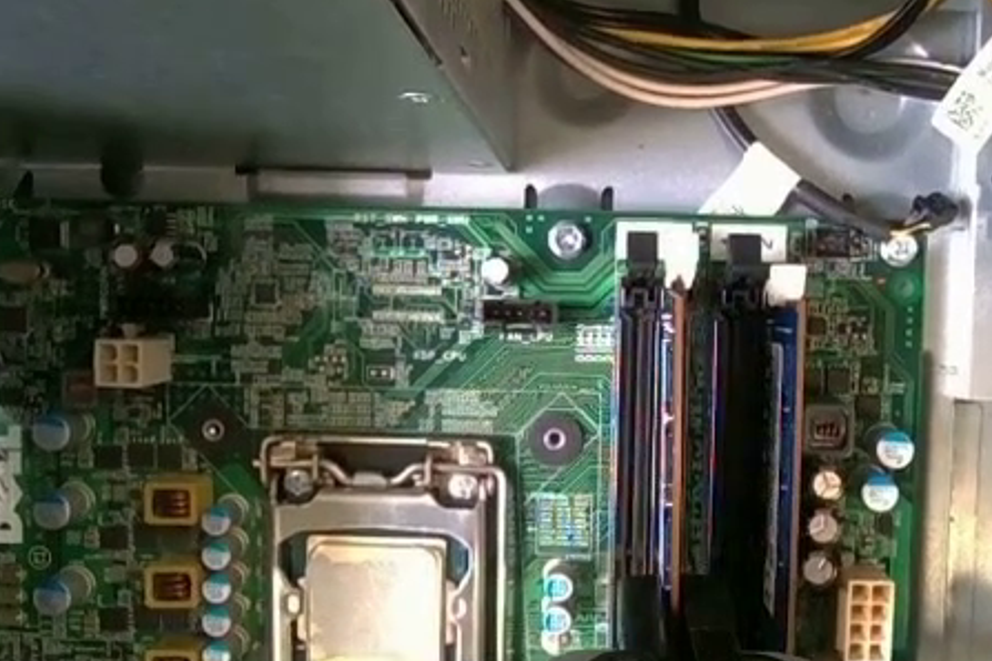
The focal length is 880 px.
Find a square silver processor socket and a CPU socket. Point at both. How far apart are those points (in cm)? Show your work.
Square silver processor socket: pixel (371, 624), depth ≈ 19.0 cm
CPU socket: pixel (387, 524), depth ≈ 18.9 cm
Offset across the image ≈ 2.2 cm
Depth offset = 19.0 - 18.9 = 0.1 cm
Distance = √(offset across the image² + depth offset²) = √(2.2² + 0.1²) = 2.2 cm
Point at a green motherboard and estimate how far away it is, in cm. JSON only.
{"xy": [243, 469], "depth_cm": 19.1}
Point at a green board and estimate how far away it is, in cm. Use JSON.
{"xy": [318, 320], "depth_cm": 19.1}
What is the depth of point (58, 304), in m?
0.190
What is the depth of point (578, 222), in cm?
19.0
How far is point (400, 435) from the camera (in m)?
0.191
